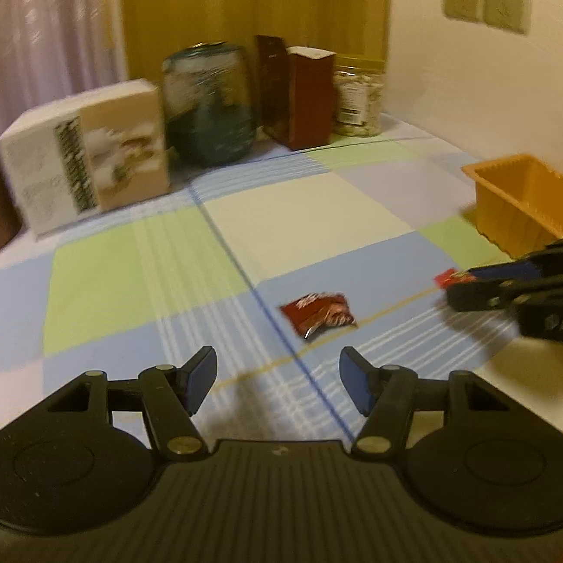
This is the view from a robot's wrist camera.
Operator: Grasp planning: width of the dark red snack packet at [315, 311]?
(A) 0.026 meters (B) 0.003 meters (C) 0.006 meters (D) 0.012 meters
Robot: A
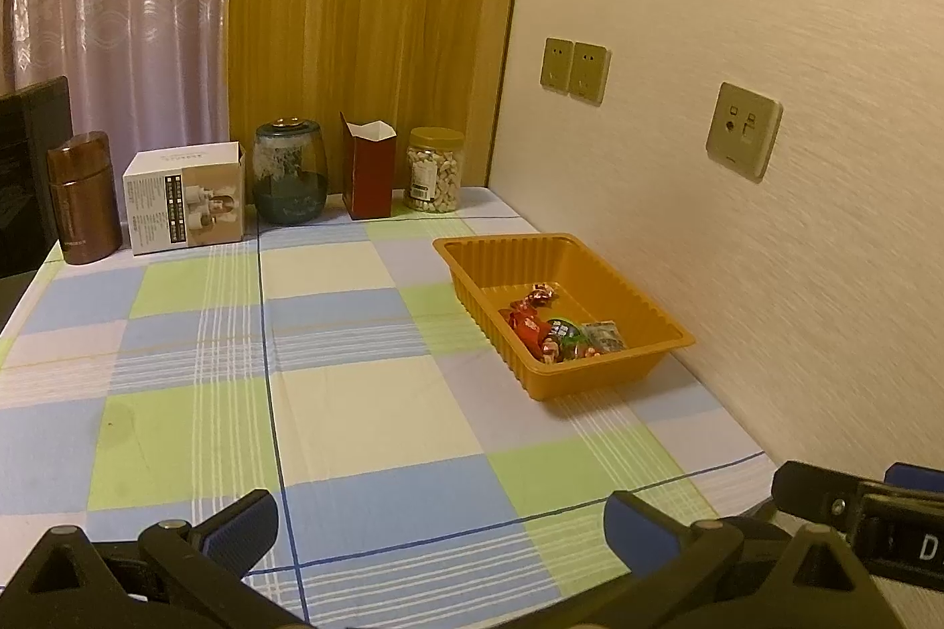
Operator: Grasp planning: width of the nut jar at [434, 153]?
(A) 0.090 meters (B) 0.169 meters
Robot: A
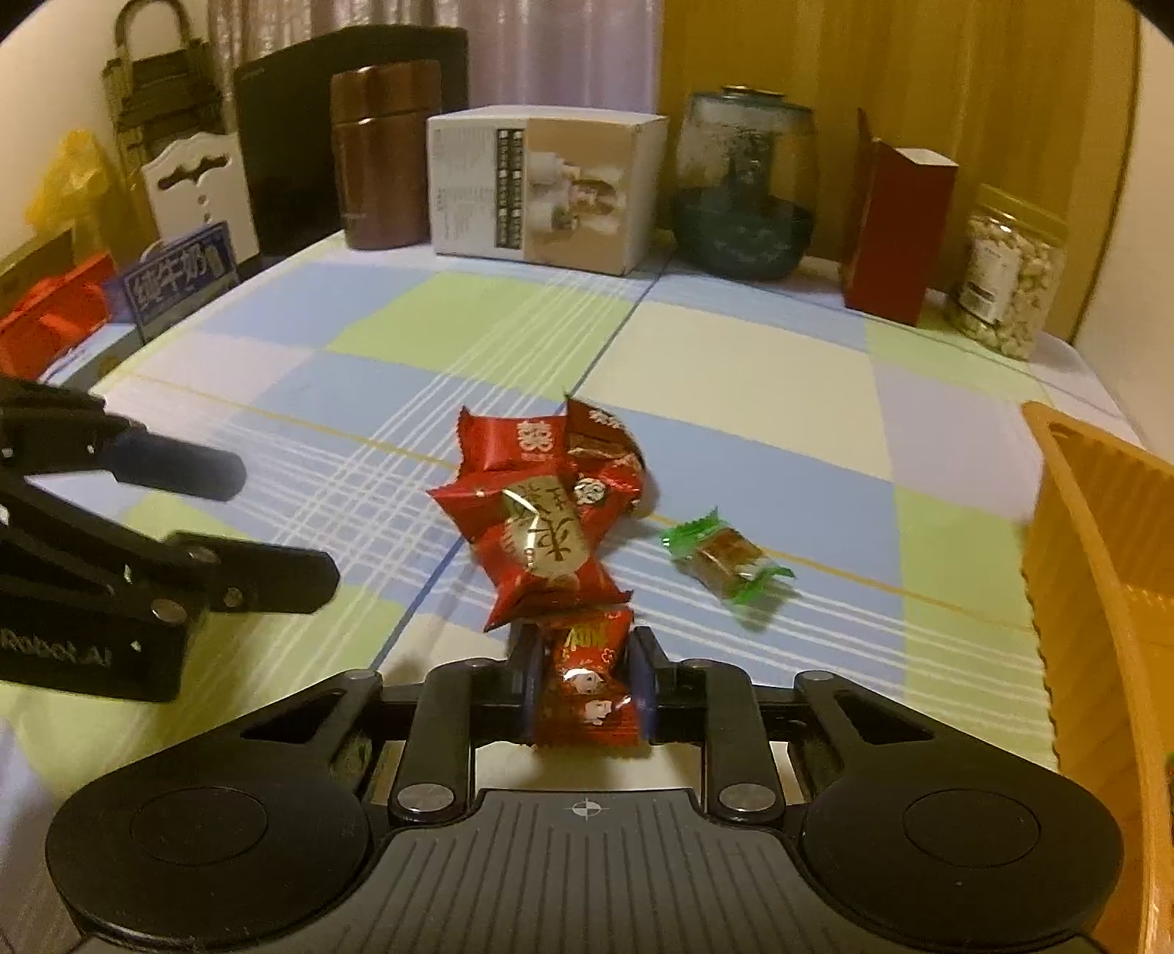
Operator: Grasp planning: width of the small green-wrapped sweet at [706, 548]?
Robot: 0.022 meters
